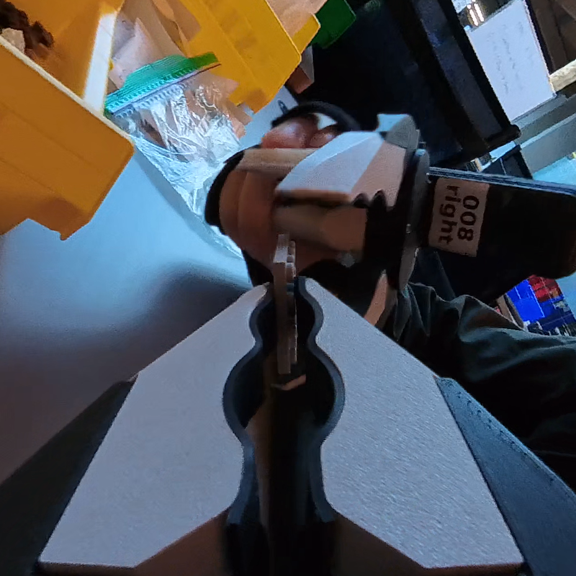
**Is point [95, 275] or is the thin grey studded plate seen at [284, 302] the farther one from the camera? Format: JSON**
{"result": "point [95, 275]"}

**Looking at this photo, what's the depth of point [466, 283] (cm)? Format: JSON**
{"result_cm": 146.8}

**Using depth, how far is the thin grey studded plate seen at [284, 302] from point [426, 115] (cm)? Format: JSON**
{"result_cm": 112.7}

